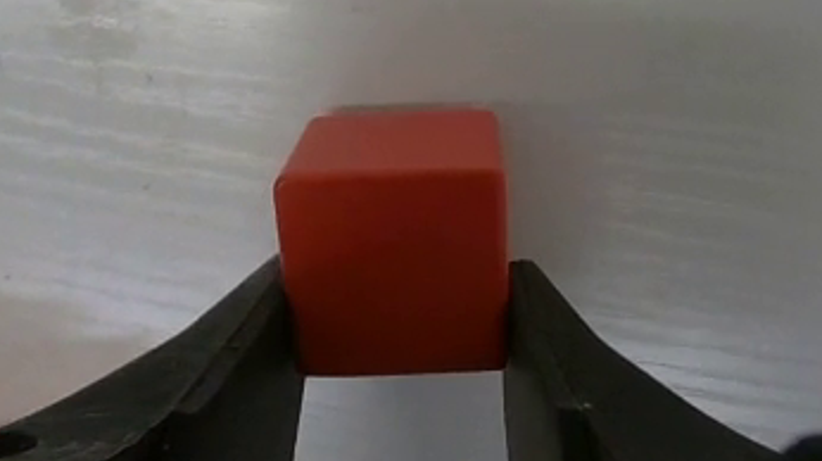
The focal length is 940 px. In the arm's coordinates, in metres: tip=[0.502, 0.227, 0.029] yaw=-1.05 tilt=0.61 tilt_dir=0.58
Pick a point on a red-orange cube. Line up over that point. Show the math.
Red-orange cube: pixel (393, 236)
Going straight down, the gripper lands at: (402, 281)
Gap right in the picture ≈ 0.000 m
Gap up in the picture ≈ 0.015 m
Picture right, in the arm's axes = (cos(yaw), sin(yaw)) = (cos(-1.05), sin(-1.05)) = (0.498, -0.867)
Picture up, in the arm's axes = (-sin(yaw), cos(yaw)) = (0.867, 0.498)
Move = gap right * picture right + gap up * picture up = 0.000 * (0.498, -0.867) + 0.015 * (0.867, 0.498) = (0.013, 0.007) m
New position = tip + move = (0.502, 0.227) + (0.013, 0.007) = (0.515, 0.234) m
Distance to move = sqrt(0.013^2 + 0.007^2) = 0.015 m
Lined up before the move (within 0.02 m)? 0.015 < 0.02, so yes
